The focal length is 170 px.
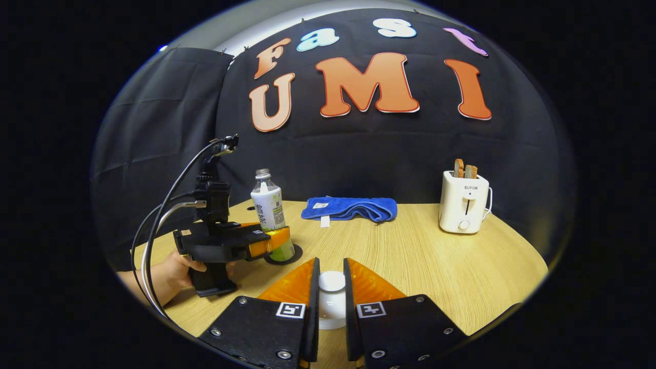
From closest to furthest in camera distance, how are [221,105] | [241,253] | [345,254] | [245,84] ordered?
[241,253] → [345,254] → [245,84] → [221,105]

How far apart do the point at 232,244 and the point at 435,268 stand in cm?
35.1

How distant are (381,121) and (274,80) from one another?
0.567 m

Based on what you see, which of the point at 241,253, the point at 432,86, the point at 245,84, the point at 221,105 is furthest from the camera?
the point at 221,105

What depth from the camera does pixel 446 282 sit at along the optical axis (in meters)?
0.183

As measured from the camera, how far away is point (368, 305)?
0.068 meters

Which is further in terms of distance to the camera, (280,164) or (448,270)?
(280,164)

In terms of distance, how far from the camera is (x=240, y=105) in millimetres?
717

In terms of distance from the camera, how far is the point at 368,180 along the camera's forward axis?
0.605m

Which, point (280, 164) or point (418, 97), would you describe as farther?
point (280, 164)

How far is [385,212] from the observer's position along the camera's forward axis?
48.4 cm

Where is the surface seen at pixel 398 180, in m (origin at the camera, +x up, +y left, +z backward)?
(0.036, -0.254, -0.561)

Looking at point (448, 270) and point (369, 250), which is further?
point (369, 250)

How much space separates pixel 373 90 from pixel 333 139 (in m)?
0.265

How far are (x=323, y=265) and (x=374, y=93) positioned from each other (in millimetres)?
617

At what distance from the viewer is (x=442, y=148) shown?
45.2 centimetres

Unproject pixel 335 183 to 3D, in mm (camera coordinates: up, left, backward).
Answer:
(23, -23, -660)

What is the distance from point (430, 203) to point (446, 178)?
0.225 m

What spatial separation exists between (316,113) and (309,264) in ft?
2.025

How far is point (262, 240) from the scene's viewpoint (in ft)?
0.754

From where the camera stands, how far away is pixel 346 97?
0.524 m

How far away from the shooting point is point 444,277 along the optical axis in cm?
19.7

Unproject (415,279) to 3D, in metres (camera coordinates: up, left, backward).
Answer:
(-0.182, -0.153, -0.220)
